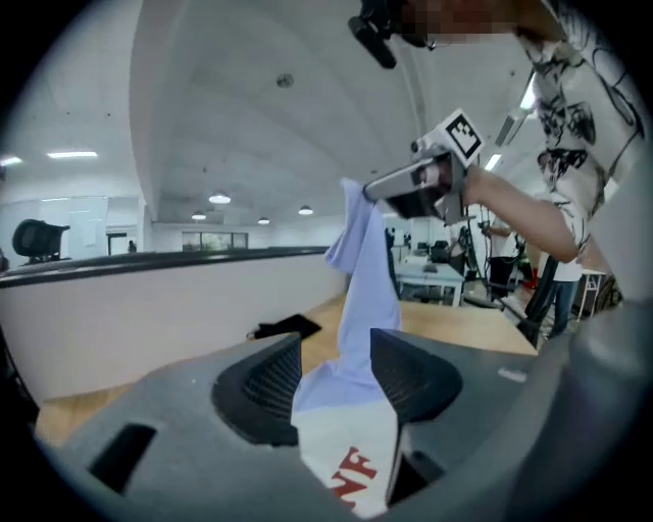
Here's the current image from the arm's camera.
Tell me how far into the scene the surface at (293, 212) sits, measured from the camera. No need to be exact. 638 cm.
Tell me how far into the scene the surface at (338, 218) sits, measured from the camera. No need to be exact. 610 cm.
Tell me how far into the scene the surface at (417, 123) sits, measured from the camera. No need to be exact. 219 cm.
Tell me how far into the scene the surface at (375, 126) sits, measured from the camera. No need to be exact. 269 cm.
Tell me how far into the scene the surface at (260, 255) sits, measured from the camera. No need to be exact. 43 cm.
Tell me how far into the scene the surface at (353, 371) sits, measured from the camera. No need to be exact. 25 cm.
